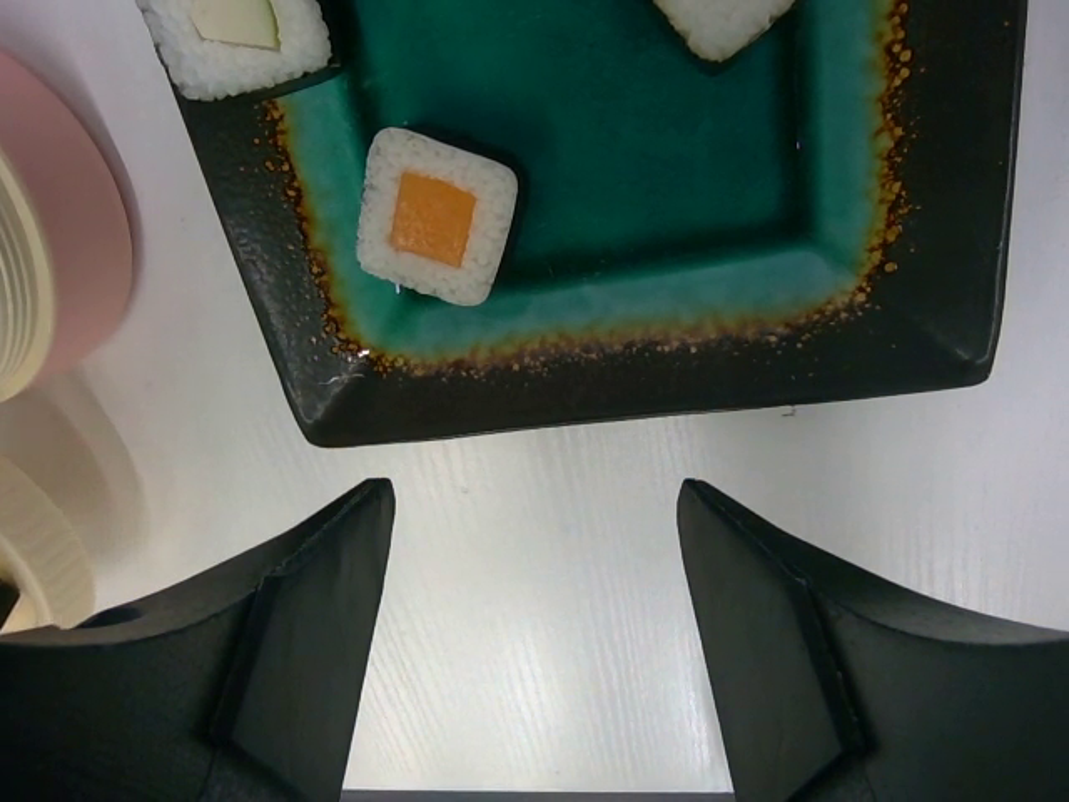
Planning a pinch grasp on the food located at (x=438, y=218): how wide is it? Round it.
The food located at (x=438, y=218): about 4 centimeters.
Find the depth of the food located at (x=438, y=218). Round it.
I'd say 17 centimeters.
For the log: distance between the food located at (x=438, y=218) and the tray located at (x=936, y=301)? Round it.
Close to 13 centimeters.
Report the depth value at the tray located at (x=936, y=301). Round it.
Close to 17 centimeters.
